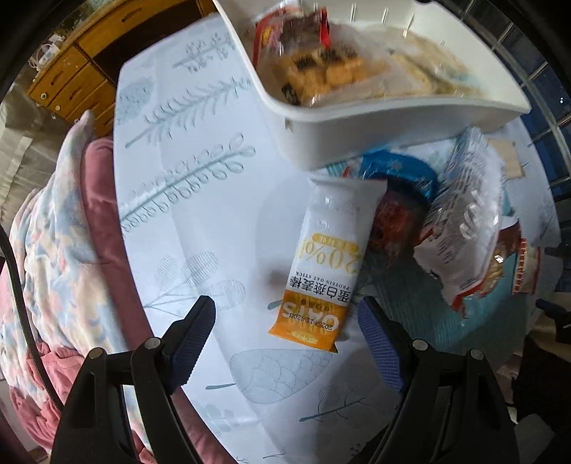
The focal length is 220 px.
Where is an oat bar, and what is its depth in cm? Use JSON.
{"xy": [323, 260], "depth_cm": 13.5}
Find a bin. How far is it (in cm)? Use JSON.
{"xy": [357, 117], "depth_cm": 9.6}
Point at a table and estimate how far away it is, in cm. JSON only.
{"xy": [200, 221], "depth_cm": 17.5}
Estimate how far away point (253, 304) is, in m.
0.168
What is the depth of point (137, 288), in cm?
17.4
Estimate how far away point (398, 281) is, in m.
0.165
